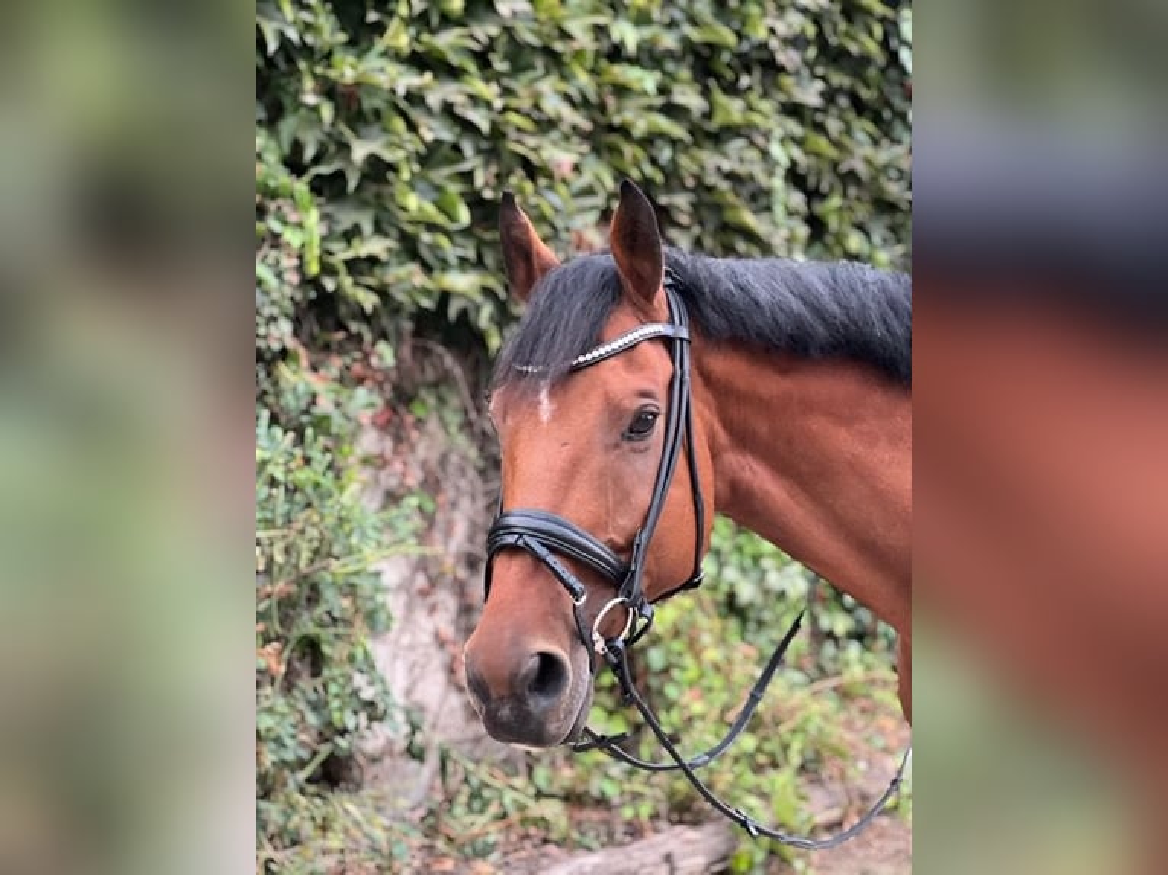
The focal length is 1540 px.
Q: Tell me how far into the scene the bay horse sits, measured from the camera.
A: By my estimate, the bay horse is 2.09 m from the camera.
